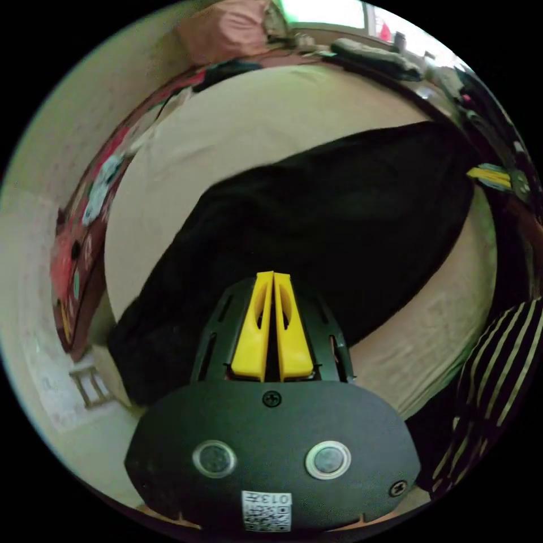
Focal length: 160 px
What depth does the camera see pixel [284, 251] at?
Roughly 20.9 centimetres.
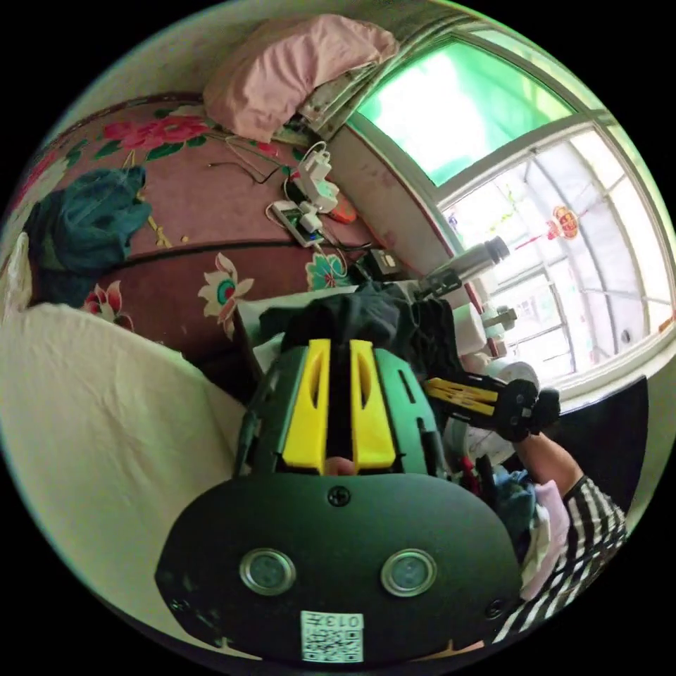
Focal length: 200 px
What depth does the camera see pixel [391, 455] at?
Roughly 6.3 centimetres.
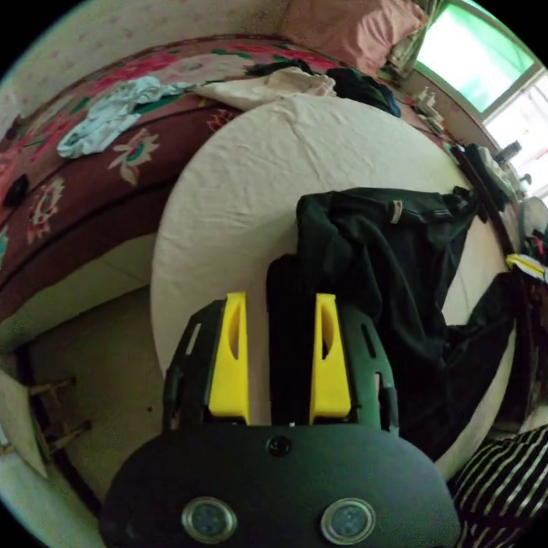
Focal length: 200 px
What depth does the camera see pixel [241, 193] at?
Roughly 28.0 centimetres.
